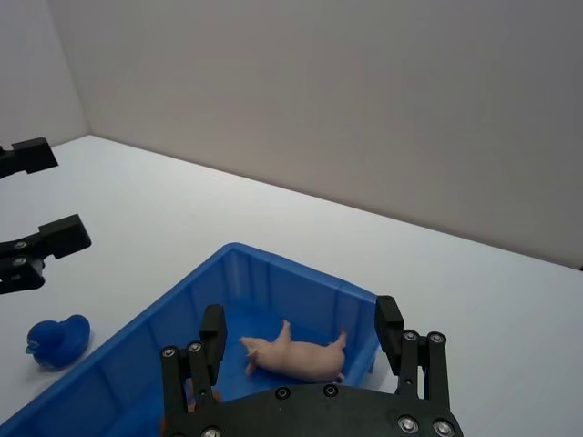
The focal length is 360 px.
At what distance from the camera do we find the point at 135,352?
283 mm

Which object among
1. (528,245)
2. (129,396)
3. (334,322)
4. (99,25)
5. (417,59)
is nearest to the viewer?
(129,396)

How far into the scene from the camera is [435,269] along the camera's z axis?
43.5cm

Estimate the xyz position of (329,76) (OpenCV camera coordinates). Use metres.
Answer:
(0.053, -0.192, 0.482)

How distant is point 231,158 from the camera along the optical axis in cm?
65.5

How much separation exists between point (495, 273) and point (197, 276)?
0.345 meters

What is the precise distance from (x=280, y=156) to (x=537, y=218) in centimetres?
37.1

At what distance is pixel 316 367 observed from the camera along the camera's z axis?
29.5 cm

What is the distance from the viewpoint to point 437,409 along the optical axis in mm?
105

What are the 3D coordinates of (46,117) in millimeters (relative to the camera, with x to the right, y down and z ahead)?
(-524, -217, 763)

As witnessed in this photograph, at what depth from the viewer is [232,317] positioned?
14.66 inches

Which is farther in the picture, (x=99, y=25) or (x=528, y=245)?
(x=99, y=25)

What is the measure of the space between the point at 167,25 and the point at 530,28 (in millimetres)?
512

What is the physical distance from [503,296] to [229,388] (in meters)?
0.309

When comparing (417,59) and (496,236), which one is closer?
(417,59)

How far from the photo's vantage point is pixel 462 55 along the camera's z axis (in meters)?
0.392

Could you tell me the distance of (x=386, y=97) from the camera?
1.499 feet
